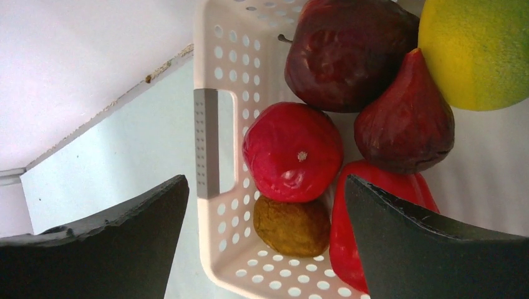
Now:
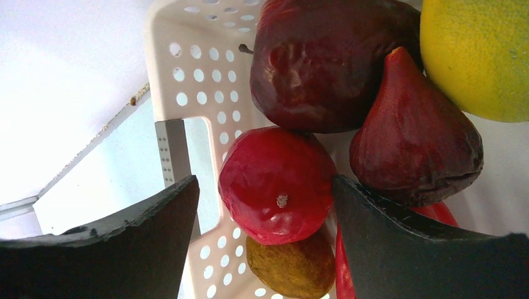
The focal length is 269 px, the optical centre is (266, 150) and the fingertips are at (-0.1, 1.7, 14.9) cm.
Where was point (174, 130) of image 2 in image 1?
[210, 98]
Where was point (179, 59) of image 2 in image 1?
[220, 39]
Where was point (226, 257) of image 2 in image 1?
[237, 218]
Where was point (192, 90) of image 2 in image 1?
[226, 67]
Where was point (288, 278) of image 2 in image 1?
[292, 236]
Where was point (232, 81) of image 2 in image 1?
[257, 67]
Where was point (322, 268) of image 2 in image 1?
[322, 229]
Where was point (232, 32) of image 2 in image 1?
[263, 24]
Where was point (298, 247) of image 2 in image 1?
[303, 209]
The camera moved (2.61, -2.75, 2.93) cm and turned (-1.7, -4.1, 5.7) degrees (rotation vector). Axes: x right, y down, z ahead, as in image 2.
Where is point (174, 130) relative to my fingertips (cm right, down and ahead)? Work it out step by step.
Match in image 1: (210, 98)
Lens distortion: small
With the camera's turn undone = (210, 98) rotated by (1.7, 4.1, -5.7) degrees = (224, 95)
Parallax in x = 224 − 174 = 50 px
Pixels from centre = 224 − 266 = -42 px
Depth = (focal length × move right − pixels from centre × move ahead) ÷ parallax = (269 × 2.61 − (-42) × 2.93) ÷ 50 = (702.09 − (-123.06)) ÷ 50 = 825.15 ÷ 50 = 16.5 cm
Right of the camera = (x − centre x) × depth ÷ focal length = (174 − 266) × 16.5 ÷ 269 = -5.6 cm
Down from the camera = (y − centre y) × depth ÷ focal length = (130 − 150) × 16.5 ÷ 269 = -1.2 cm
From the fingertips = (right, down, depth) − fingertips = (-5.6, -1.2, 16.5) − (-0.1, 1.7, 14.9) = (-5.5, -2.9, 1.6) cm
Would closing now pinch that exact spot? no
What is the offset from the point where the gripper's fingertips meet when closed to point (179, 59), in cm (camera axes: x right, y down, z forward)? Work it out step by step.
Match in image 1: (220, 39)
Lens distortion: small
With the camera's turn undone = (220, 39) rotated by (1.7, 4.1, -5.7) degrees = (228, 35)
Parallax in x = 228 − 179 = 49 px
Pixels from centre = 228 − 266 = -38 px
Depth = (focal length × move right − pixels from centre × move ahead) ÷ parallax = (269 × 2.61 − (-38) × 2.93) ÷ 49 = (702.09 − (-111.34)) ÷ 49 = 813.43 ÷ 49 = 16.6 cm
Right of the camera = (x − centre x) × depth ÷ focal length = (179 − 266) × 16.6 ÷ 269 = -5.4 cm
Down from the camera = (y − centre y) × depth ÷ focal length = (59 − 150) × 16.6 ÷ 269 = -5.6 cm
From the fingertips = (right, down, depth) − fingertips = (-5.4, -5.6, 16.6) − (-0.1, 1.7, 14.9) = (-5.3, -7.3, 1.7) cm
Would closing now pinch that exact spot? no
